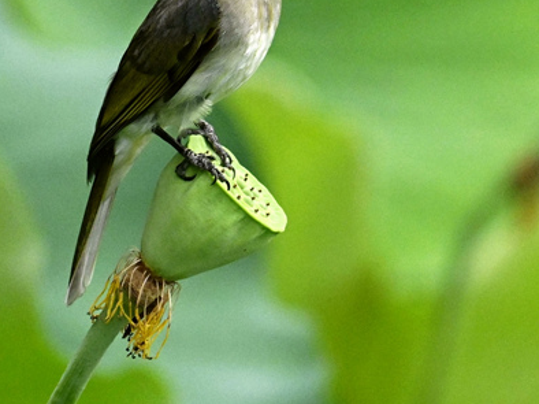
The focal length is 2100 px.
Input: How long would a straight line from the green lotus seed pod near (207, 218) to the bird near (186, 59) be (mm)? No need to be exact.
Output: The distance is about 65 mm.
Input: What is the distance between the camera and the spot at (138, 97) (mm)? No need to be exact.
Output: Approximately 846 mm.
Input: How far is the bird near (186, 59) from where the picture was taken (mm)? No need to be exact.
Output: Looks like 834 mm.
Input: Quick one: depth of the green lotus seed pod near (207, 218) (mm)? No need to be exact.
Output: Roughly 814 mm.
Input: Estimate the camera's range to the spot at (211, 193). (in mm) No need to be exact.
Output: About 814 mm.
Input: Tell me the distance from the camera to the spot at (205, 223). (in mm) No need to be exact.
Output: It's about 814 mm away.
